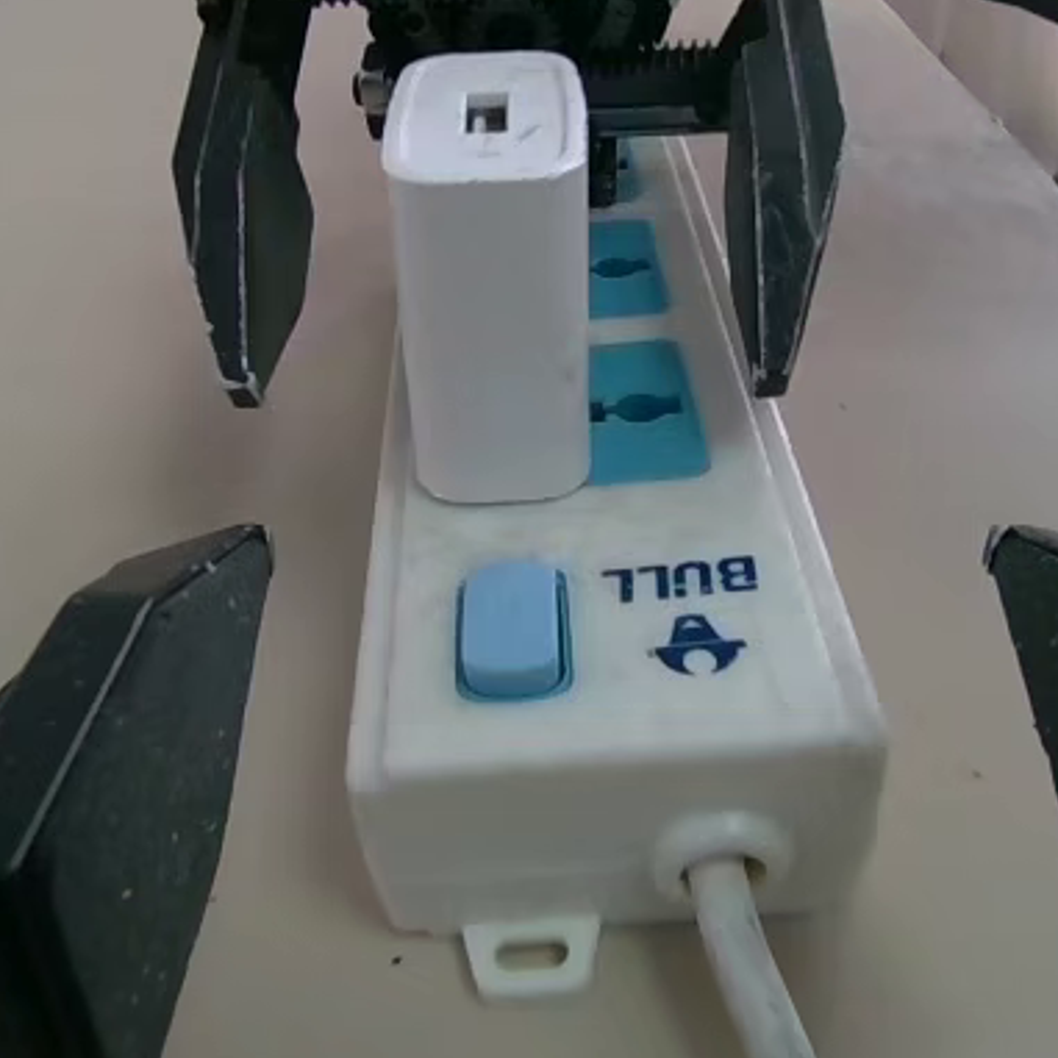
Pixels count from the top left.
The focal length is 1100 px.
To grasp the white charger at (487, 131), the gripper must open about 2.3 centimeters.
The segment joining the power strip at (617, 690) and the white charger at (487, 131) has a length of 6.6 centimeters.
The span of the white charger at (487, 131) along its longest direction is 5.7 centimeters.
